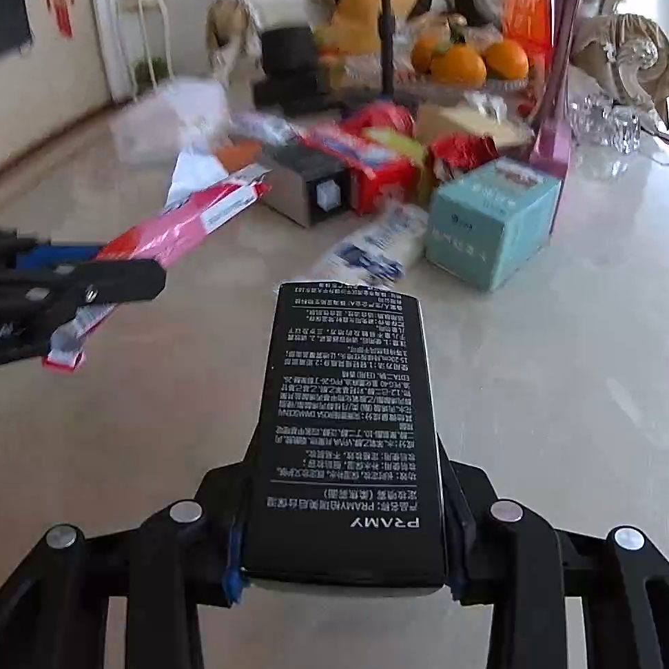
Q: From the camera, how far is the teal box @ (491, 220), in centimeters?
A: ~20 cm.
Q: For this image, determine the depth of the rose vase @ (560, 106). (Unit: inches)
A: ~16 in.
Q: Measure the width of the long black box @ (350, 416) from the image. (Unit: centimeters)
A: ~4 cm.
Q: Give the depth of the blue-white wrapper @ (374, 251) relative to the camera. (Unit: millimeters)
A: ~227 mm.
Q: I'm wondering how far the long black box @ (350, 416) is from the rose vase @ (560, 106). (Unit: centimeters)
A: ~48 cm.
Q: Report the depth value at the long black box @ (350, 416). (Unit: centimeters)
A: ~9 cm.
